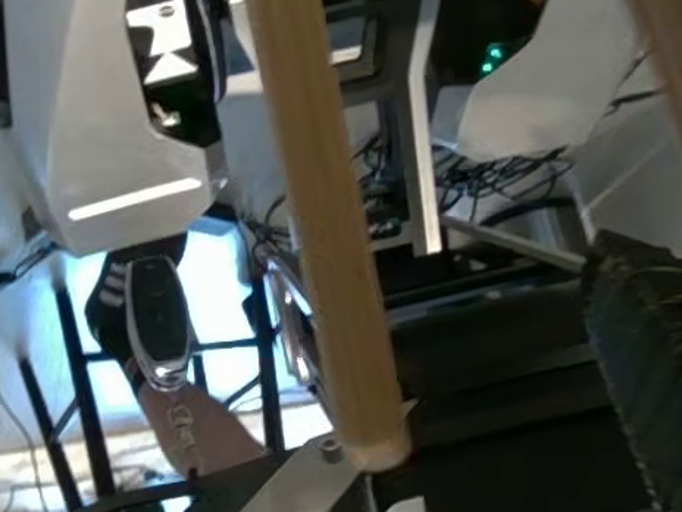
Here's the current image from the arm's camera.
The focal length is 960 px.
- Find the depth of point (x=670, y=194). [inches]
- Around 62.1 in.
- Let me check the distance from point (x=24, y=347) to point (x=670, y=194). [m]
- Around 1.074 m.
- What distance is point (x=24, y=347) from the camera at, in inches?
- Around 62.7 in.
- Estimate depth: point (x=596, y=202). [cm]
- Around 172.1 cm.
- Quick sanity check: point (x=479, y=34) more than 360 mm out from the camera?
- Yes.
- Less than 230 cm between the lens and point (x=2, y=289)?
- Yes.
